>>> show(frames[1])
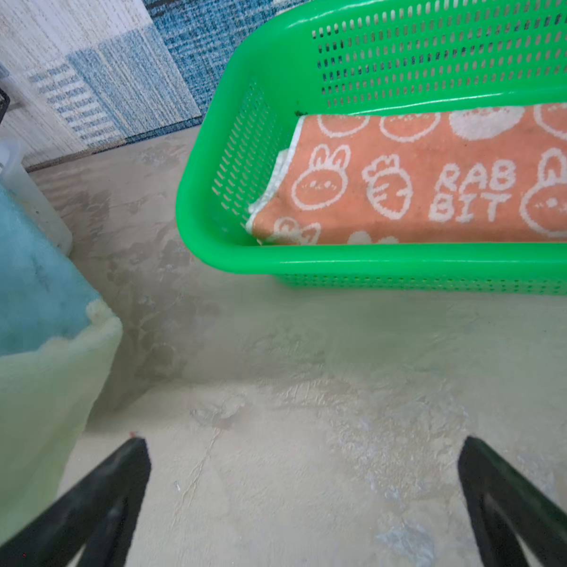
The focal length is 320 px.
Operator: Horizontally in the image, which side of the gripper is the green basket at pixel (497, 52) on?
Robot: right
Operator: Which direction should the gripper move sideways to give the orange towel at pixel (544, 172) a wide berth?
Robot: left
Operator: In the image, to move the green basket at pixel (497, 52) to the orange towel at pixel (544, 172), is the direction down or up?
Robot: down
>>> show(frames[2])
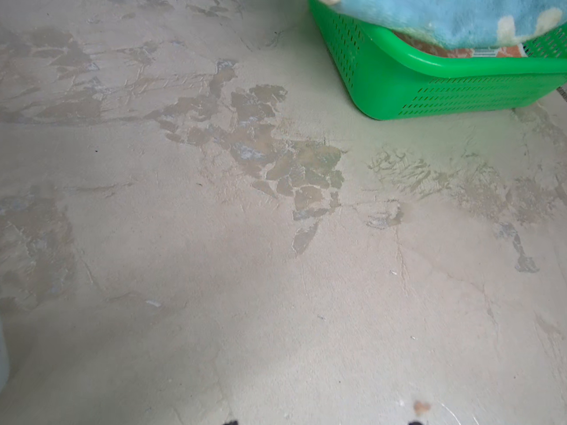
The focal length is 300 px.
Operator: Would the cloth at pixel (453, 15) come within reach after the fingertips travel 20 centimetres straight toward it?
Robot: no
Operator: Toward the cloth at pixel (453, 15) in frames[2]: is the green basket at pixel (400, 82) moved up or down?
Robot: up
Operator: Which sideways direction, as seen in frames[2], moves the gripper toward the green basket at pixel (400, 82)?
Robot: right
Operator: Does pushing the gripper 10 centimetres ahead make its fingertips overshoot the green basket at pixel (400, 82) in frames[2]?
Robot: no
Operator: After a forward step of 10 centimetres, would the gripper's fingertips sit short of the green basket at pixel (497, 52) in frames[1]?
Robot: yes
